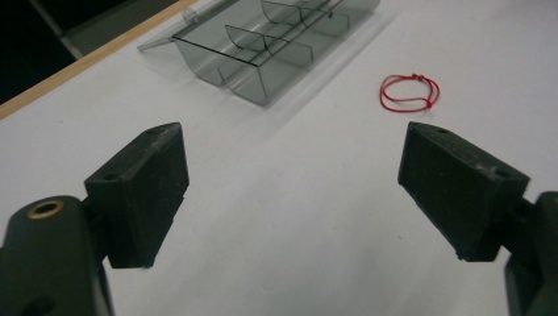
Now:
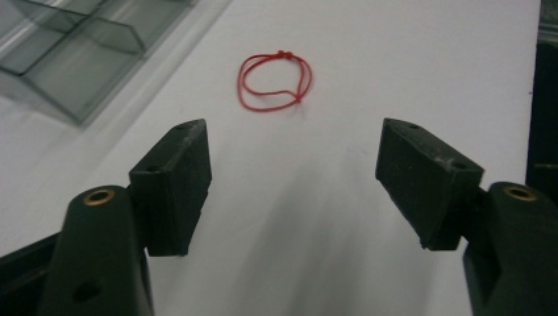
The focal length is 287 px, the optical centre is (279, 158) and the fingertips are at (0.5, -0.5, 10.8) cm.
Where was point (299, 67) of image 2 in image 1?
[429, 85]
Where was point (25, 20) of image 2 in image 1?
[229, 40]
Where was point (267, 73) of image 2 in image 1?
[403, 87]
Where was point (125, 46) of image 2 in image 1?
[297, 61]
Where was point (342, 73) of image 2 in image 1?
[465, 91]
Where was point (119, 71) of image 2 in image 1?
[290, 77]
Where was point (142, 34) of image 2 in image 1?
[314, 54]
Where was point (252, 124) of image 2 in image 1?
[390, 119]
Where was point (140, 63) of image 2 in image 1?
[305, 73]
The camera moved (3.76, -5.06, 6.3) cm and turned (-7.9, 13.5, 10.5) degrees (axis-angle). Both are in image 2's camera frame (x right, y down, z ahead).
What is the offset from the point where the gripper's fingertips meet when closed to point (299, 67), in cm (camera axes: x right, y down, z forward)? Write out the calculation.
In image 1: (429, 85)
Lens distortion: small
Without the rotation = (429, 85) rotated by (7.9, -13.5, -10.5) degrees = (338, 30)
Disparity in x = 338 - 299 = 39 px
Pixels from centre = 338 - 279 = 59 px
Depth = (focal length * move right - pixels from centre * move ahead) / disparity = (287 * 3.76 - 59 * 6.3) / 39 = (1079.12 - 371.7) / 39 = 707.42 / 39 = 18.1 cm
Right of the camera = (x - centre x) * depth / focal length = (299 - 279) * 18.1 / 287 = 1.3 cm
Down from the camera = (y - centre y) * depth / focal length = (67 - 158) * 18.1 / 287 = -5.7 cm
From the fingertips = (right, down, depth) - fingertips = (1.3, -5.7, 18.1) - (0.5, -0.5, 10.8) = (0.8, -5.2, 7.3) cm
Between the fingers? no
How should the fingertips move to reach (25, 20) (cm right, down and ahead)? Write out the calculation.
In image 1: (229, 40)
Lens distortion: small
Without the rotation = (229, 40) rotated by (7.9, -13.5, -10.5) degrees = (120, -2)
Disparity in x = 120 - 25 = 95 px
Pixels from centre = 120 - 279 = -159 px
Depth = (focal length * move right - pixels from centre * move ahead) / disparity = (287 * 3.76 - (-159) * 6.3) / 95 = (1079.12 - (-1001.7)) / 95 = 2080.82 / 95 = 21.9 cm
Right of the camera = (x - centre x) * depth / focal length = (25 - 279) * 21.9 / 287 = -19.4 cm
Down from the camera = (y - centre y) * depth / focal length = (20 - 158) * 21.9 / 287 = -10.5 cm
From the fingertips = (right, down, depth) - fingertips = (-19.4, -10.5, 21.9) - (0.5, -0.5, 10.8) = (-19.9, -10.0, 11.1) cm
Between the fingers? no
